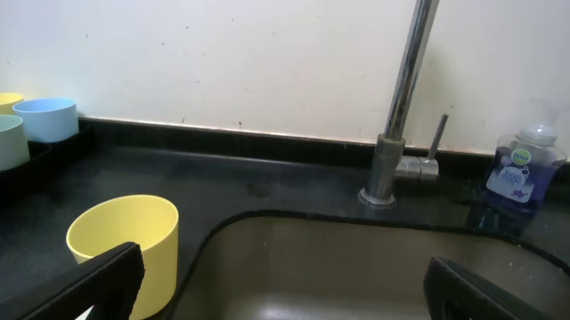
The faucet seen at x=402, y=116 is positioned to the gripper's right.
The camera is separated from the faucet seen at x=402, y=116 by 37 centimeters.
